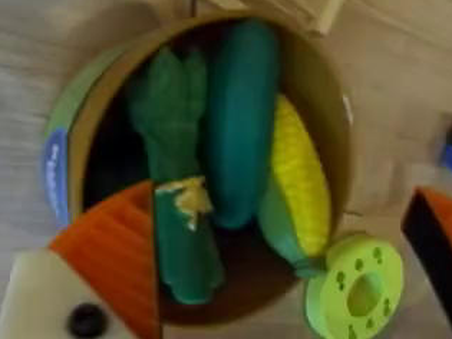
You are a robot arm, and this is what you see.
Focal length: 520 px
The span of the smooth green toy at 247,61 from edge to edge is 1 inch.
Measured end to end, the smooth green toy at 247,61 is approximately 3 inches.
